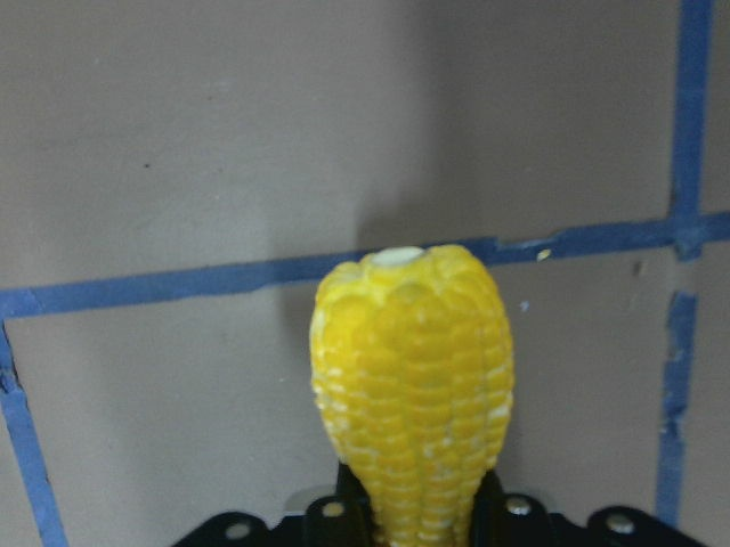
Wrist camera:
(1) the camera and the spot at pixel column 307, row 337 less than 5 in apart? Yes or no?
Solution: No
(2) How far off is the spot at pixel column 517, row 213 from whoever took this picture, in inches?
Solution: 7.0 in, roughly.
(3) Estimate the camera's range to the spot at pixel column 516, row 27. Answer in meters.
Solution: The camera is 0.162 m from the spot at pixel column 516, row 27.
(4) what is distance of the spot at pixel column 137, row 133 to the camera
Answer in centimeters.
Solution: The camera is 16.9 cm from the spot at pixel column 137, row 133.
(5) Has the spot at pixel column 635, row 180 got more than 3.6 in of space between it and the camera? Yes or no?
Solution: Yes
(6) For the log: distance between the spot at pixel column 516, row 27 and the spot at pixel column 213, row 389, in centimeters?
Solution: Just about 15.8 cm.
